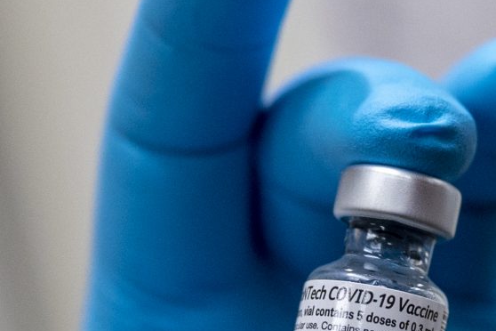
depth of the silver aluminum cap near (x=399, y=198): 5.8 inches.
the vial neck near (x=389, y=242) camera depth: 6.1 inches.
farther of pixel (x=230, y=305) and the vaccine vial near (x=372, y=323): Pixel (x=230, y=305).
line length the vial neck near (x=389, y=242) to the vaccine vial near (x=372, y=323): 0.6 inches.
pixel (x=281, y=239) camera range: 7.3 inches.
pixel (x=103, y=217) depth (from camera): 7.3 inches.
pixel (x=159, y=127) range from camera: 6.8 inches.
Euclidean distance pixel (x=159, y=127) to the silver aluminum cap near (x=399, y=198): 1.7 inches.
